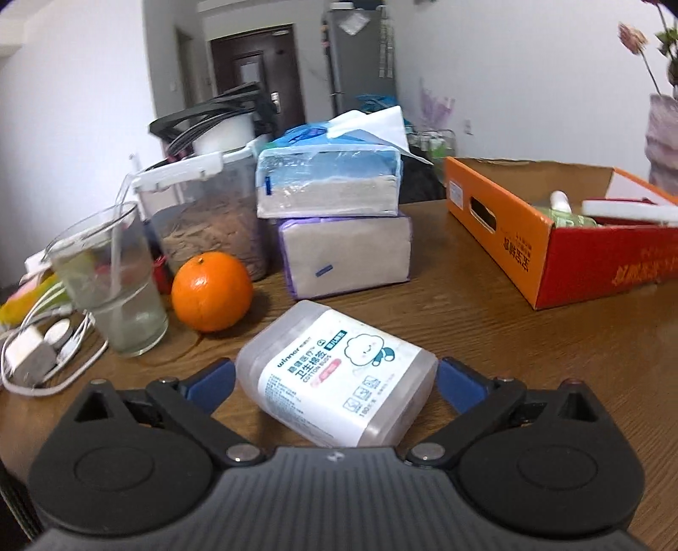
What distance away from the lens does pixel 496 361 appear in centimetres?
18.0

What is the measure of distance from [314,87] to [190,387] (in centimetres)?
461.4

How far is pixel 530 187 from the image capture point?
380 mm

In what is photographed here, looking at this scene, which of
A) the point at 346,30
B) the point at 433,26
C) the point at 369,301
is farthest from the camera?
the point at 346,30

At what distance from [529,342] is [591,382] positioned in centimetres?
5.6

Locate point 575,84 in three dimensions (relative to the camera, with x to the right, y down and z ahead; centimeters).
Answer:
(86.1, -71.4, 72.6)

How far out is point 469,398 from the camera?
105 millimetres

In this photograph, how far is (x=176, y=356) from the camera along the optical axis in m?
0.217

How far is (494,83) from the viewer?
3.946 ft

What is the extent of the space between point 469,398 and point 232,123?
10.65 inches

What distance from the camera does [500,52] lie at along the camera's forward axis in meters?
1.053

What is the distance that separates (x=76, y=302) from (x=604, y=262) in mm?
415

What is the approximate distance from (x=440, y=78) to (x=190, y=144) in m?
2.062

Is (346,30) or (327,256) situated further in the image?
(346,30)

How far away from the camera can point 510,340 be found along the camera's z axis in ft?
0.633

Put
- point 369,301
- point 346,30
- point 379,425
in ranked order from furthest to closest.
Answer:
point 346,30, point 369,301, point 379,425

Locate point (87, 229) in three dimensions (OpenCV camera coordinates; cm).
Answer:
(-21.0, -4.5, 20.4)

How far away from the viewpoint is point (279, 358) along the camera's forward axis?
0.470 feet

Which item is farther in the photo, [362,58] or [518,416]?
[362,58]

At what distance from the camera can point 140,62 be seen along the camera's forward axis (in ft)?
5.236

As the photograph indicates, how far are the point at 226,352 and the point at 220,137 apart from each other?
0.183 meters

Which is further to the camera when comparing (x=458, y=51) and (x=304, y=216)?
(x=458, y=51)

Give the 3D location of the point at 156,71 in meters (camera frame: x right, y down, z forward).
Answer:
(-1.442, -1.684, 1.799)
